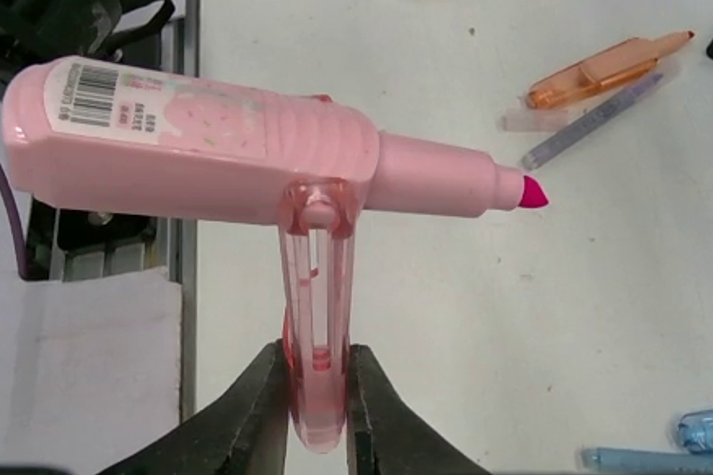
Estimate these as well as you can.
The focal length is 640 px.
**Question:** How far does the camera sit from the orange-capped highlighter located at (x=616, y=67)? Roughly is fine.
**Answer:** 408 millimetres.

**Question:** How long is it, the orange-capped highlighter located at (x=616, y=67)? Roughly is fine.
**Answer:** 115 millimetres.

